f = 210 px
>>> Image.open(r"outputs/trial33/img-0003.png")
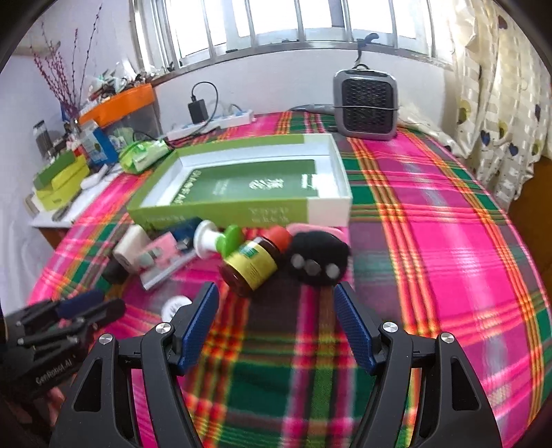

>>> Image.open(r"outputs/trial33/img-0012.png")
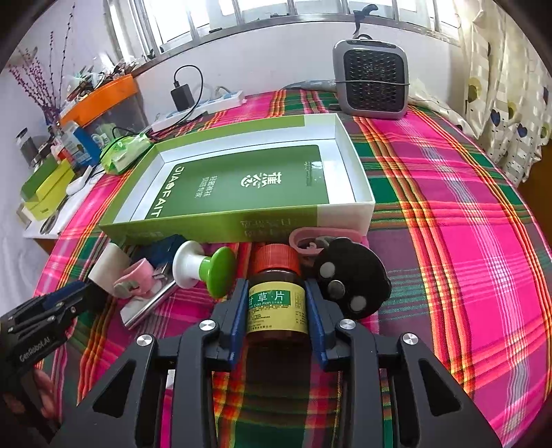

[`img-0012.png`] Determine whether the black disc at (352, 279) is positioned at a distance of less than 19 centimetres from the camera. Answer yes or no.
Yes.
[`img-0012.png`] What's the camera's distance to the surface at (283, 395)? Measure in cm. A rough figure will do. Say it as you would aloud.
Nine centimetres.
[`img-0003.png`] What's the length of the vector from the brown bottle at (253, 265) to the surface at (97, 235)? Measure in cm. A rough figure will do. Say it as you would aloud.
Twenty-nine centimetres.
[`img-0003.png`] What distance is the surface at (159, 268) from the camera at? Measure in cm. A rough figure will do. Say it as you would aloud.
Seventeen centimetres.
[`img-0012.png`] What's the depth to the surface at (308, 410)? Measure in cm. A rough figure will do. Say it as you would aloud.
Eight centimetres.
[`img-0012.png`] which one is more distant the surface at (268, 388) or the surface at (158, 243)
The surface at (158, 243).
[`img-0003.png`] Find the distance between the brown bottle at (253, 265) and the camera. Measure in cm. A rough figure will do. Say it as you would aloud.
Fourteen centimetres.
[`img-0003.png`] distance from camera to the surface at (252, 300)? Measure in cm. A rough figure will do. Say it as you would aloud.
Fifteen centimetres.
